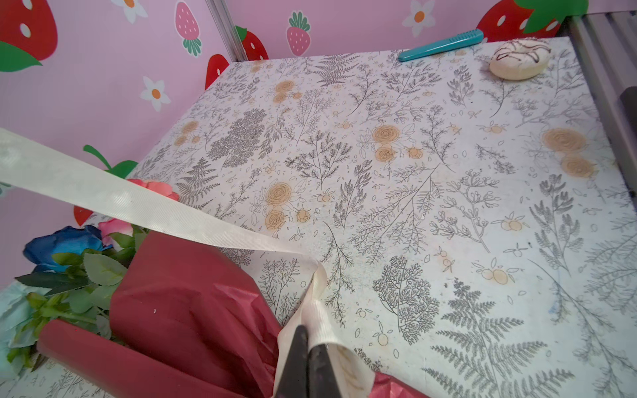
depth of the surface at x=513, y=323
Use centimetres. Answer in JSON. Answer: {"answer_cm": 18.7}
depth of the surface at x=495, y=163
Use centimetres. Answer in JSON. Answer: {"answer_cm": 27.0}
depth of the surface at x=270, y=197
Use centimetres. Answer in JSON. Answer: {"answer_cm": 32.3}
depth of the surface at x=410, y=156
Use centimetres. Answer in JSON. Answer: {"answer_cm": 30.5}
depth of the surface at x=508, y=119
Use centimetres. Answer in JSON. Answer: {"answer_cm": 30.0}
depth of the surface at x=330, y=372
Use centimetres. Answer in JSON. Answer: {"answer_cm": 6.7}
